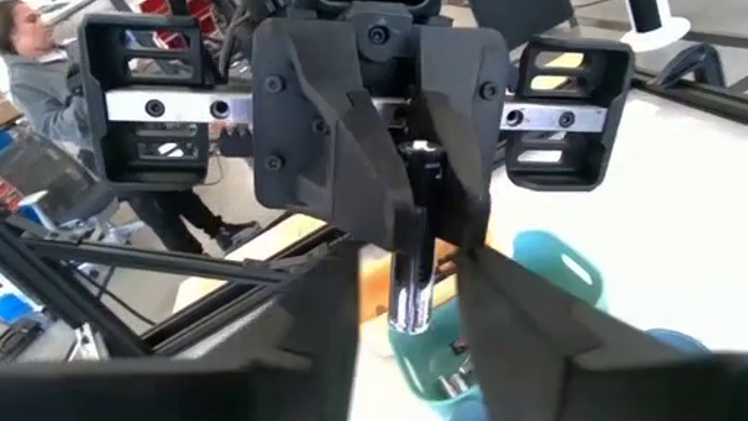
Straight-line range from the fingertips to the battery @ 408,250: 0.004 m.
